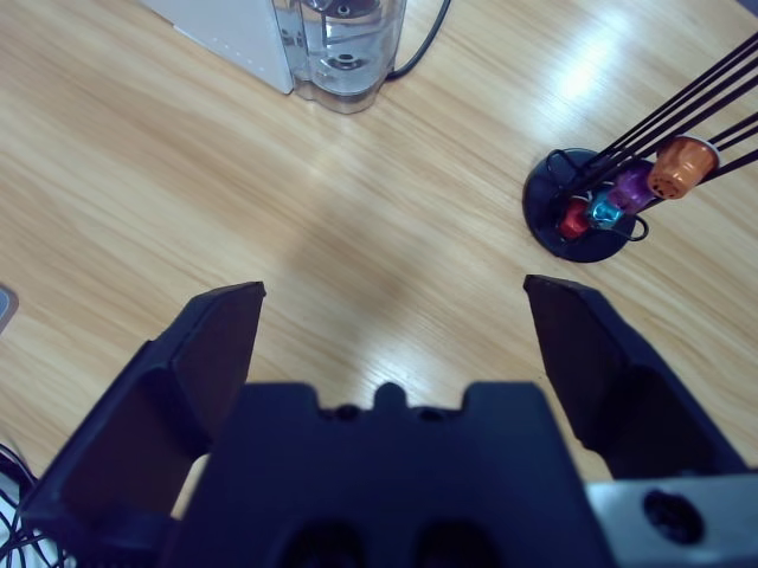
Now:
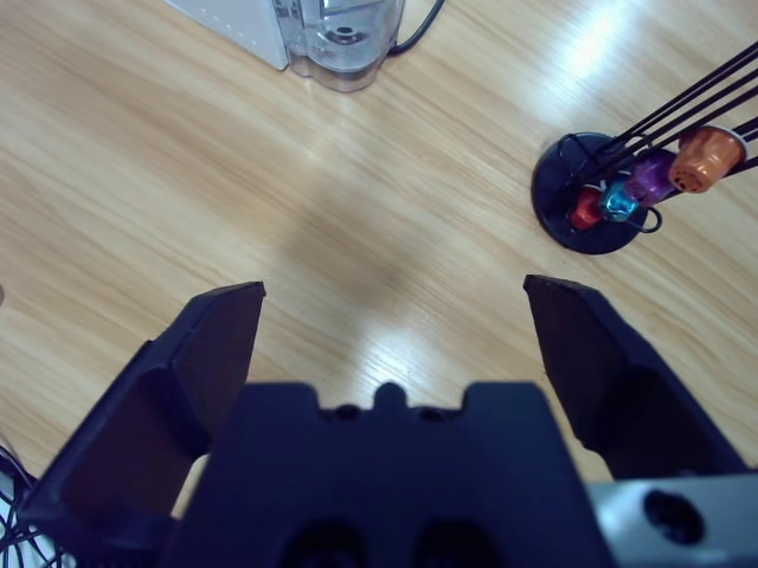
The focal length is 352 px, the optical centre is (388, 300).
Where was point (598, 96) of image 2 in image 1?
[585, 115]
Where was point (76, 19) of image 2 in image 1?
[95, 45]
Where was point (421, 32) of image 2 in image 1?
[416, 59]
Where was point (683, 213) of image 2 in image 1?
[670, 223]
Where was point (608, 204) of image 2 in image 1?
[594, 213]
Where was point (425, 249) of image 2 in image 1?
[423, 258]
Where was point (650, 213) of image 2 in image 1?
[638, 223]
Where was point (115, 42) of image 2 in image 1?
[132, 67]
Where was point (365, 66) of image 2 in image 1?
[365, 90]
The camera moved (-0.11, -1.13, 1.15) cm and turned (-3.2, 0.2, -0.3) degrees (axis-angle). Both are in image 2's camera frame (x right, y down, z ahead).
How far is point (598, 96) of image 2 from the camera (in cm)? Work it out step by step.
Same point in image 1: (585, 115)
Lens distortion: small
Corrected for the turn = (585, 115) rotated by (3.2, -0.2, 0.3) degrees = (591, 91)
Shift in x = 591 − 598 = -7 px, too small to triangulate
Depth ≈ 33.0 cm
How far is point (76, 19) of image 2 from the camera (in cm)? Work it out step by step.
Same point in image 1: (95, 45)
Lens distortion: too large to triangulate
Depth ≈ 27.9 cm
